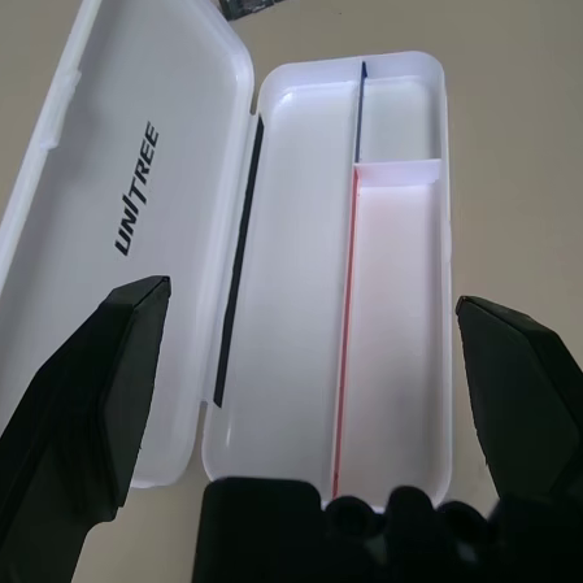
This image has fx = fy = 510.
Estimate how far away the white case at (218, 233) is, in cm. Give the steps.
True size: about 15.5 cm
Opposite edges: (4, 216), (449, 252)
Apparent size = sqrt((449 - 4)^2 + (252 - 216)^2) = 446 px
Depth = focal length * true size / apparent size = 510 * 15.5 / 446 = 17.7 cm
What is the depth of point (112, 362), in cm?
8.6
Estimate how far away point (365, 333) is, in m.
0.198
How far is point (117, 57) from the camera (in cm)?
18.4
